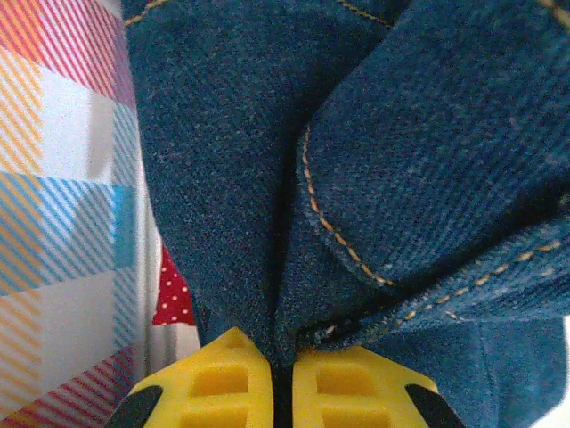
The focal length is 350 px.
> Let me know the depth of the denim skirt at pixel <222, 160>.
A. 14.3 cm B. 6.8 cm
B
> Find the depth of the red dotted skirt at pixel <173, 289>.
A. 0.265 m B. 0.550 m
A
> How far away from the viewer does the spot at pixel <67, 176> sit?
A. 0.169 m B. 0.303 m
B
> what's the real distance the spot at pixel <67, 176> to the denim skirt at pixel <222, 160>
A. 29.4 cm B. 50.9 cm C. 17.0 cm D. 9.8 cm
A
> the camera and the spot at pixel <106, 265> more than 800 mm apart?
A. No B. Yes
A
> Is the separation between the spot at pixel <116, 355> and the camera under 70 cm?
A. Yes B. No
A
